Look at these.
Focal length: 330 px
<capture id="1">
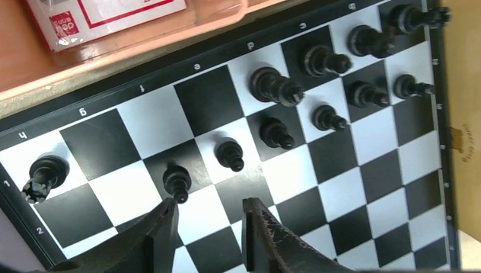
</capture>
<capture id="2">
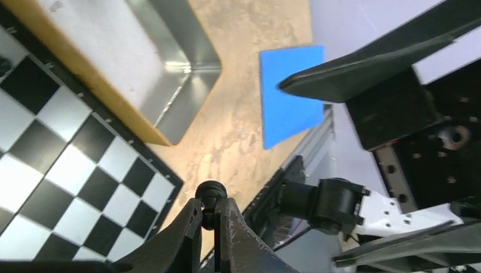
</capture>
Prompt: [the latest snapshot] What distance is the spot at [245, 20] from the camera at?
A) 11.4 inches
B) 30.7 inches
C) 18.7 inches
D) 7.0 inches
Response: C

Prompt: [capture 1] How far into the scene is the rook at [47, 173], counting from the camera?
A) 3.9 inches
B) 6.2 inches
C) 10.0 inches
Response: B

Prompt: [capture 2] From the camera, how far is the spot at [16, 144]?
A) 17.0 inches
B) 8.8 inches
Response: B

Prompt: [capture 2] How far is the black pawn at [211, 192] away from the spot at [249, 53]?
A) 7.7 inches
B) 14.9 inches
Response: B

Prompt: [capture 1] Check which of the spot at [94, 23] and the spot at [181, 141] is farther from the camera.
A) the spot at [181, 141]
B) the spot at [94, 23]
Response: A

